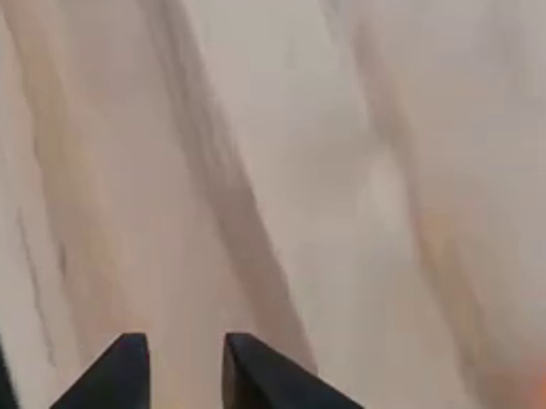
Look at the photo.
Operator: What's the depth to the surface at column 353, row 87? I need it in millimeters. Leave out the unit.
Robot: 193
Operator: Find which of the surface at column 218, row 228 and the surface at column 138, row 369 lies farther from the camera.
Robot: surface at column 218, row 228
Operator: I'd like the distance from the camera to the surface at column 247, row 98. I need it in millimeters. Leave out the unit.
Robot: 199
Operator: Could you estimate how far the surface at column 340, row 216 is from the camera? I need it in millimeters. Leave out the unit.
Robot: 192
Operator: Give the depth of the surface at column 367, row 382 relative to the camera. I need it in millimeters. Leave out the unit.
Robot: 188
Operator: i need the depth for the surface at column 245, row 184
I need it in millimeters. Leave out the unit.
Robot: 198
